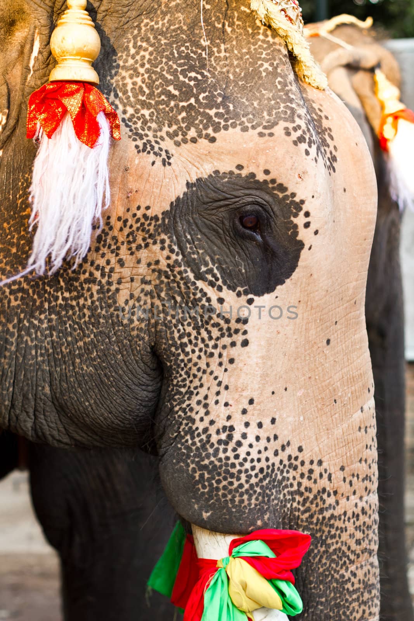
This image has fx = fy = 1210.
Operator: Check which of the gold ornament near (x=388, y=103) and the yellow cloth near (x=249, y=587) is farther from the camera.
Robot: the gold ornament
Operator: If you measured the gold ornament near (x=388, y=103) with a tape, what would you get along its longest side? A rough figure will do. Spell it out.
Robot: sixteen centimetres
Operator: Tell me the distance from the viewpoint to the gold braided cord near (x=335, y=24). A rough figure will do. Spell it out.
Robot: two hundred seventy-six centimetres
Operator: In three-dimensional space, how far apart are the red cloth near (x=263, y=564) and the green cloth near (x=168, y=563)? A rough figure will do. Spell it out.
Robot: twenty-eight centimetres
